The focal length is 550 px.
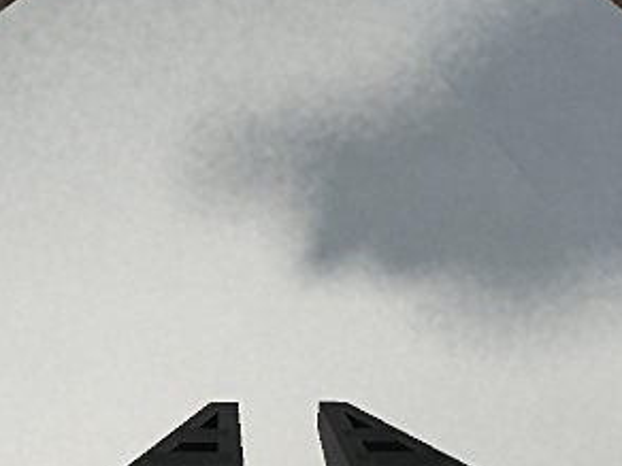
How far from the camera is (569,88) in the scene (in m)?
0.15

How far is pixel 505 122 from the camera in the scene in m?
0.15

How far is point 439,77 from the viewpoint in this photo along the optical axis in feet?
0.51

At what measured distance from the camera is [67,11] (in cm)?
15.3

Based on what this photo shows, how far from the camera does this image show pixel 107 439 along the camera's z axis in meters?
0.14

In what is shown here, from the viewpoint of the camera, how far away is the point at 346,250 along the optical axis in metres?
0.15

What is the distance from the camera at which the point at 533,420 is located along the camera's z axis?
0.472 ft
